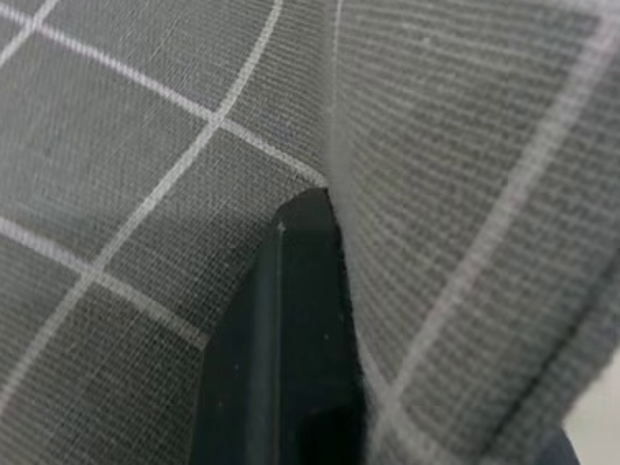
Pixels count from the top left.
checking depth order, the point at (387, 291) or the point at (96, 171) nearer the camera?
That's the point at (387, 291).
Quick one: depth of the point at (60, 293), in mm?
Around 91 mm.
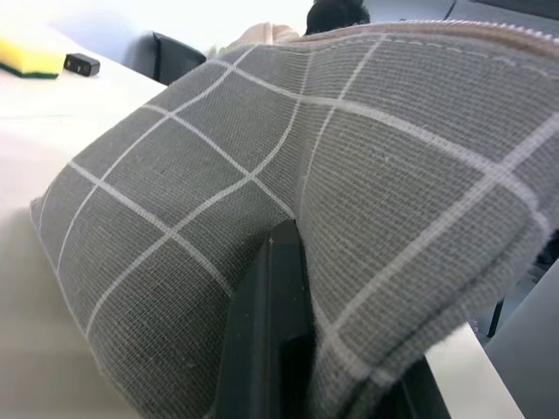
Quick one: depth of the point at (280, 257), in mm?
Around 70 mm.
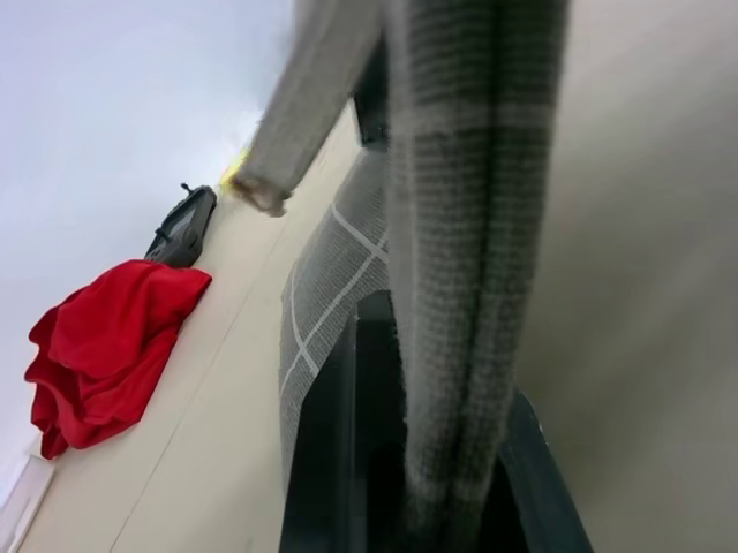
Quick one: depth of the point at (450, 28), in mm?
Around 47 mm.
